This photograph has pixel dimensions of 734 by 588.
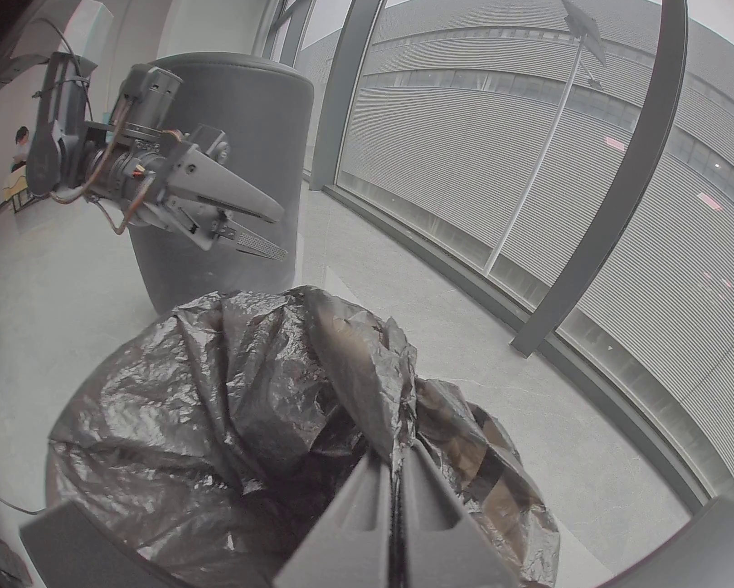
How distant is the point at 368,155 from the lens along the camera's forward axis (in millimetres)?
1168

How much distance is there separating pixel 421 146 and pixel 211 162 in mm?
981

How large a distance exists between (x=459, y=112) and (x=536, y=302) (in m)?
0.726

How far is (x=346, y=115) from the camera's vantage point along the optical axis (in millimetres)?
1242

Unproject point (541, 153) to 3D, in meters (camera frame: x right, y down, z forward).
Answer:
(0.490, -0.424, 0.516)

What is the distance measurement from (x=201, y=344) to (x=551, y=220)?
2.615 ft

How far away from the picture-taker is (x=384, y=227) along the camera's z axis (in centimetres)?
107.0

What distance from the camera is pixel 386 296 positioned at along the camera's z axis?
2.162ft

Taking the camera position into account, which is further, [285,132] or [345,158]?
[345,158]

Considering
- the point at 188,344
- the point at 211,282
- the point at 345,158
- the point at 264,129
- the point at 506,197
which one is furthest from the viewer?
the point at 345,158

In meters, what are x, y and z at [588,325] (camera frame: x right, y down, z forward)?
(0.628, 0.077, 0.490)

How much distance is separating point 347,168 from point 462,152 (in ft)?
2.660

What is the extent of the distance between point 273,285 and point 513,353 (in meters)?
0.609

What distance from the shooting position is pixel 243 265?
0.357 m

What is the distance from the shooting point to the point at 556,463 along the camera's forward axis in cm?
29.0

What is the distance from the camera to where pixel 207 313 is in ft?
0.461

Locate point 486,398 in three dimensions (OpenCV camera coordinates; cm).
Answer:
(24.5, 21.3, 41.4)

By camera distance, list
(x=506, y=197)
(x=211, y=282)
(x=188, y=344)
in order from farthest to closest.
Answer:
(x=506, y=197), (x=211, y=282), (x=188, y=344)

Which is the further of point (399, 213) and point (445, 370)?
point (399, 213)

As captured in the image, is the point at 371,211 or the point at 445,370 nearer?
the point at 445,370

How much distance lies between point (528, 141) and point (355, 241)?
2.311 ft

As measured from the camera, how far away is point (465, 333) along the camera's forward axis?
583 millimetres

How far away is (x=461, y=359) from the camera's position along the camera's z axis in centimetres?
50.0
